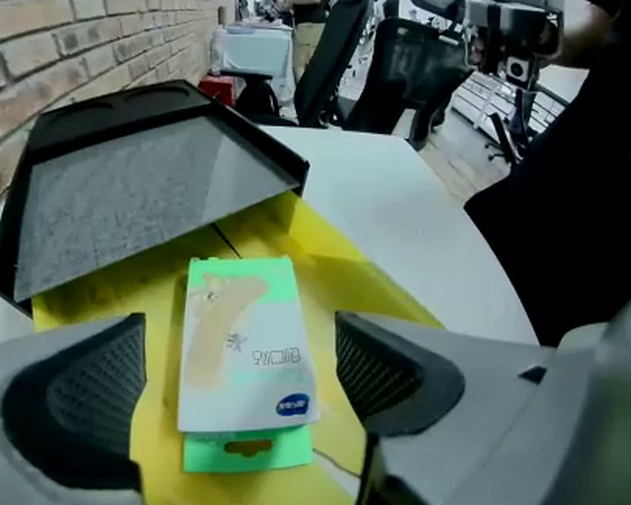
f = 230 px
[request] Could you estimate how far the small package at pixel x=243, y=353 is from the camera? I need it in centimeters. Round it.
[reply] 13
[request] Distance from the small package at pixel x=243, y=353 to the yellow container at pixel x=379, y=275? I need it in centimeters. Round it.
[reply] 10
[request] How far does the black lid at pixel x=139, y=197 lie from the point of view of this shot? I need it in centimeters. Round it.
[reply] 12
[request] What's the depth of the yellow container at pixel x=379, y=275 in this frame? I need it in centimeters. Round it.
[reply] 17
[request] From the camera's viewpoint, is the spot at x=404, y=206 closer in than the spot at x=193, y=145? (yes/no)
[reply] no
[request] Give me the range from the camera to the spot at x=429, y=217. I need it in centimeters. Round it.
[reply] 29
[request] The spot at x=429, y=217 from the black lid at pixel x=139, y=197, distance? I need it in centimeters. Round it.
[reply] 30
